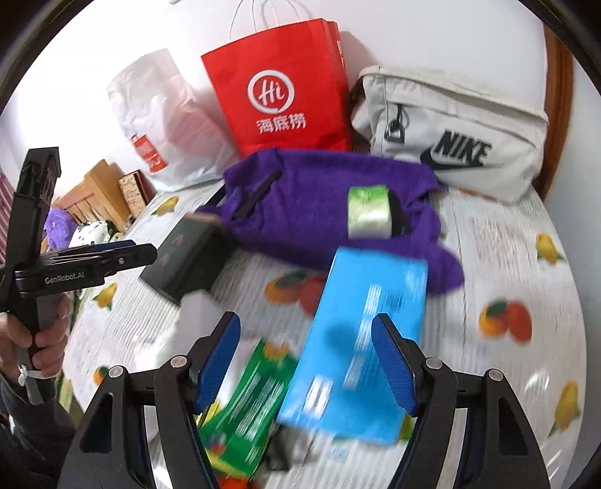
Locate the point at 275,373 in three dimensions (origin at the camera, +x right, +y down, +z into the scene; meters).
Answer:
(-0.027, 0.104, 0.186)

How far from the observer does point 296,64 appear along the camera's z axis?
0.272 meters

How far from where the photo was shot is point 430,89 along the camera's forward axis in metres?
0.233

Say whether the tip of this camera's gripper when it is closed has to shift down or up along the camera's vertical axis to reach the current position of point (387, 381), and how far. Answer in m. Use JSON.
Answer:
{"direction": "down", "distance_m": 0.049}

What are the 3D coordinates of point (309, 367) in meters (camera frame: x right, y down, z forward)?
(0.003, 0.081, 0.154)

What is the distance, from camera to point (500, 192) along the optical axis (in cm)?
26.7

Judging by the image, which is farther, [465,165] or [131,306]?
[131,306]

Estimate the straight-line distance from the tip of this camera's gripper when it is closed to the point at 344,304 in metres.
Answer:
0.057

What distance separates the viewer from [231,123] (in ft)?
1.278

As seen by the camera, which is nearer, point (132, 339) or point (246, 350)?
point (246, 350)

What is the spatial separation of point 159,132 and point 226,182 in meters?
0.179

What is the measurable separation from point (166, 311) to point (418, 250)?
0.329 m

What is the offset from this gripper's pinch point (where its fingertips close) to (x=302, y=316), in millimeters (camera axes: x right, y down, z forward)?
(-4, 29, 113)

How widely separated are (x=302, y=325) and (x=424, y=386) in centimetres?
18.0

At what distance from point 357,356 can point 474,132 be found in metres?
0.335

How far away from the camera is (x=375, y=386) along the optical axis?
0.134m

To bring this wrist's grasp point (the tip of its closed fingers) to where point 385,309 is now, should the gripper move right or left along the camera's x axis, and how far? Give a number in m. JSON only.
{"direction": "right", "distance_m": 0.060}

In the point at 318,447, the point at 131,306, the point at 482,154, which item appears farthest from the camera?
the point at 131,306

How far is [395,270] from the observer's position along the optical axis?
185 millimetres

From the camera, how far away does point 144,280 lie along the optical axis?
24.0 centimetres

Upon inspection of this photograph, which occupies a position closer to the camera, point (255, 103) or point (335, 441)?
point (335, 441)

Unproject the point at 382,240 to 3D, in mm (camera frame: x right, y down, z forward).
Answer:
(95, -19, 273)

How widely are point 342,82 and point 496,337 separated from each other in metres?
0.439

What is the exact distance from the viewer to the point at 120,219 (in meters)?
0.772

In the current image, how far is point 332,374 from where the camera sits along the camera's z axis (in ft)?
0.479

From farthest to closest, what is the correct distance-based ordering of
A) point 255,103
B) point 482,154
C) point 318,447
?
point 255,103, point 482,154, point 318,447

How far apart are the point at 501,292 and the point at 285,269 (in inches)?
10.69
